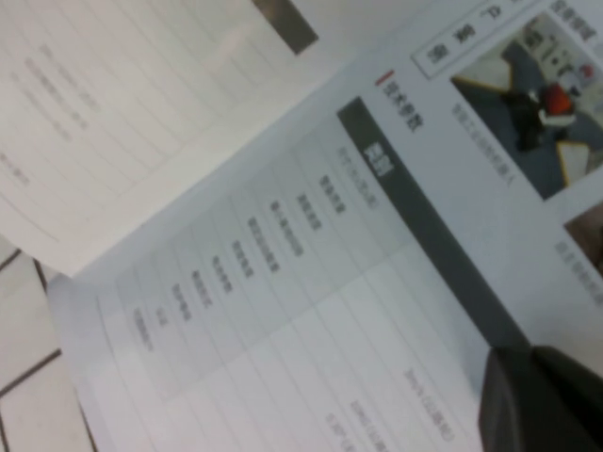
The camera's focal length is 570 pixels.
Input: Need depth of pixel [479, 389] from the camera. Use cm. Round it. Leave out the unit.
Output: 13
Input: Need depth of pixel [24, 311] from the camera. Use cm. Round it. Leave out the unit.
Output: 22
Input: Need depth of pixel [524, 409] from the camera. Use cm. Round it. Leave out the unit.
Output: 9
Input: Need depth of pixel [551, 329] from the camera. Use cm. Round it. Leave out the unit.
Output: 13
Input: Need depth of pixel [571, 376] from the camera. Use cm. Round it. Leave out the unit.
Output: 10
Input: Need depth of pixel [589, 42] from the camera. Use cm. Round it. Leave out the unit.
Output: 14
